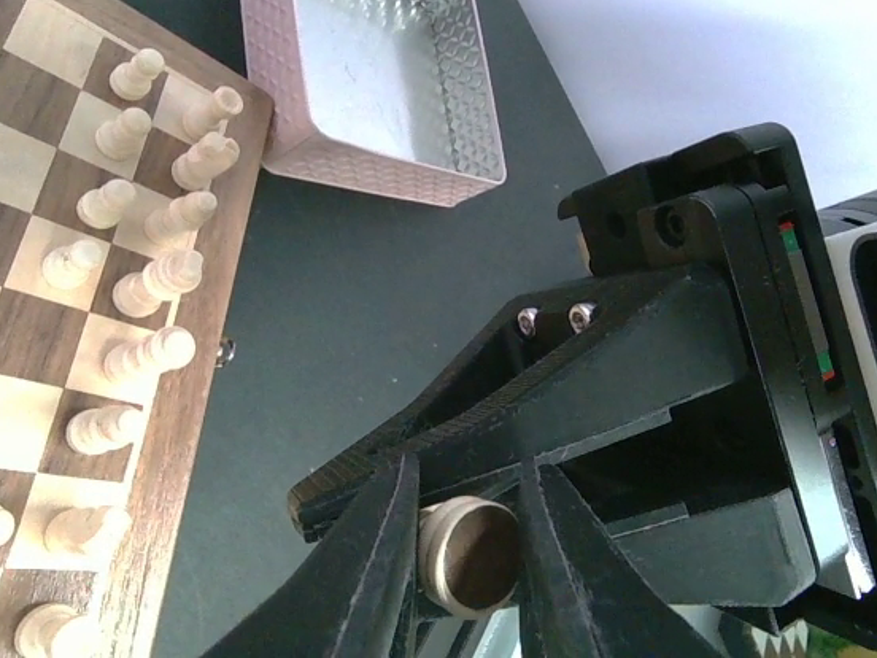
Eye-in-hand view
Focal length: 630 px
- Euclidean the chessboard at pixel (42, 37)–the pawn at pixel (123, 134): 2 inches
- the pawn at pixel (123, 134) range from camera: 10 inches
